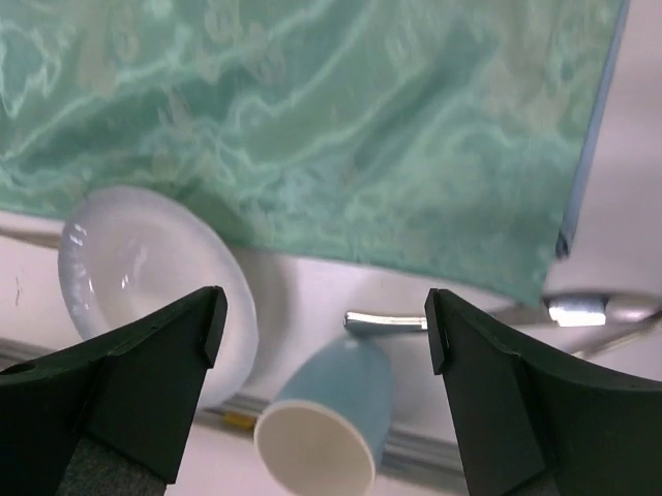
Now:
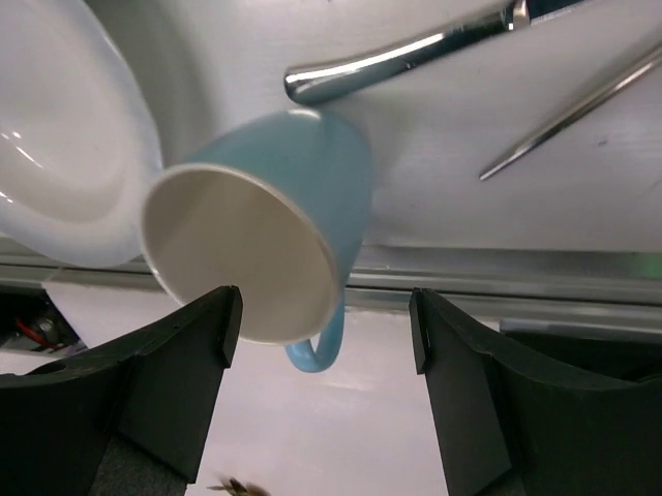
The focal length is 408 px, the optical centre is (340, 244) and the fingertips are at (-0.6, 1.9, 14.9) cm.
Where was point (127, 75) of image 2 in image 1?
[252, 310]
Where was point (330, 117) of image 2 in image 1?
[370, 345]
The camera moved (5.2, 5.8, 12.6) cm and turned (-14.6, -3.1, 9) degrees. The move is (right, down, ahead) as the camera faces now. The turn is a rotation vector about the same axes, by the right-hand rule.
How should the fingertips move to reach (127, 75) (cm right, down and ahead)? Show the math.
Same point in image 1: (252, 310)
Lens distortion: small
Without the rotation = (252, 310) rotated by (14.6, 3.1, -9) degrees = (279, 217)
Disparity in x = 279 − 127 = 152 px
Pixels from centre = 279 − 340 = -61 px
Depth = (focal length × move right − pixels from centre × move ahead) / disparity = (408 × 5.2 − (-61) × 12.6) / 152 = (2121.6 − (-768.6)) / 152 = 2890.2 / 152 = 19.0 cm
Right of the camera ≈ -10.0 cm
Down from the camera ≈ -8.0 cm
Offset = (right, down, depth) − fingertips = (-10.0, -8.0, 19.0) − (-0.6, 1.9, 14.9) = (-9.4, -9.9, 4.1) cm
Between the fingers? no
